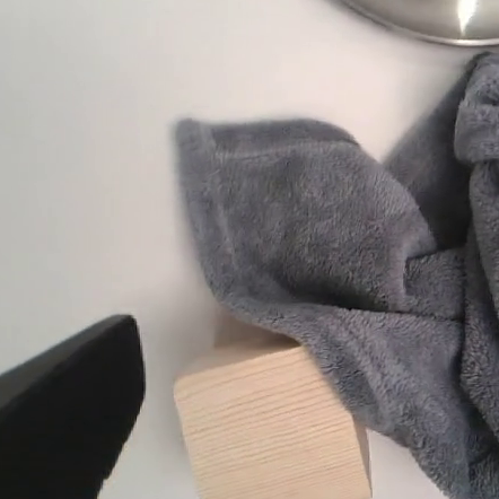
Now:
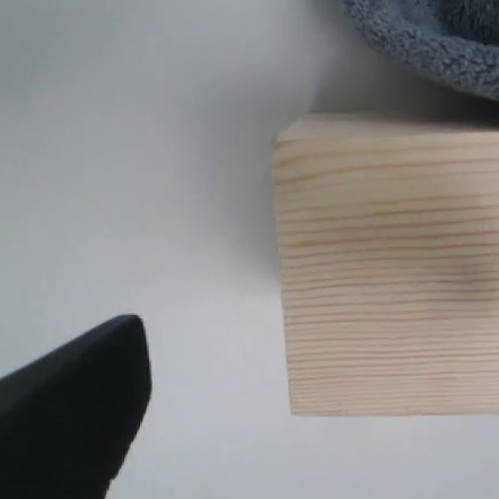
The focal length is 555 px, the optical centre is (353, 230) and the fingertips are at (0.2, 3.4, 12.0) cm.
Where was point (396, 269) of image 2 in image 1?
[251, 434]
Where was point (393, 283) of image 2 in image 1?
[252, 443]
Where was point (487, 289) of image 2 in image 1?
[303, 434]
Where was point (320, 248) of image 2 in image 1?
[208, 431]
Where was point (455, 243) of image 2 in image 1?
[279, 412]
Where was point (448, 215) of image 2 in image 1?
[271, 398]
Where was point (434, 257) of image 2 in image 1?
[270, 423]
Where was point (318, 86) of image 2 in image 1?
[217, 325]
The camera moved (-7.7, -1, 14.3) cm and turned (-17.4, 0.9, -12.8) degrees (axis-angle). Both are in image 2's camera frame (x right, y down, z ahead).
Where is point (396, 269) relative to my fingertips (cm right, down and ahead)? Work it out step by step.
In image 1: (251, 434)
Lens distortion: small
Without the rotation = (251, 434) rotated by (17.4, -0.9, 12.8) degrees = (225, 232)
Shift in x = 225 − 396 = -171 px
Pixels from centre = 225 − 353 = -128 px
Depth = (focal length × move right − pixels from centre × move ahead) / shift = (555 × (-7.7) − (-128) × 14.3) / (-171) = (-4273.5 − (-1830.4)) / (-171) = -2443.1 / (-171) = 14.3 cm
Right of the camera = (x − centre x) × depth / focal length = (396 − 353) × 14.3 / 555 = 1.1 cm
Down from the camera = (y − centre y) × depth / focal length = (269 − 230) × 14.3 / 555 = 1.0 cm
Offset = (right, down, depth) − fingertips = (1.1, 1.0, 14.3) − (0.2, 3.4, 12.0) = (0.9, -2.4, 2.3) cm
Between the fingers? no
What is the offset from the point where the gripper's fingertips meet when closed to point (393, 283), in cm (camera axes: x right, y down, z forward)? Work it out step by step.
In image 1: (252, 443)
Lens distortion: small
Without the rotation = (252, 443) rotated by (17.4, -0.9, 12.8) degrees = (225, 240)
Shift in x = 225 − 393 = -168 px
Pixels from centre = 225 − 353 = -128 px
Depth = (focal length × move right − pixels from centre × move ahead) / shift = (555 × (-7.7) − (-128) × 14.3) / (-168) = (-4273.5 − (-1830.4)) / (-168) = -2443.1 / (-168) = 14.5 cm
Right of the camera = (x − centre x) × depth / focal length = (393 − 353) × 14.5 / 555 = 1.0 cm
Down from the camera = (y − centre y) × depth / focal length = (283 − 230) × 14.5 / 555 = 1.4 cm
Offset = (right, down, depth) − fingertips = (1.0, 1.4, 14.5) − (0.2, 3.4, 12.0) = (0.8, -2.0, 2.5) cm
Between the fingers? no
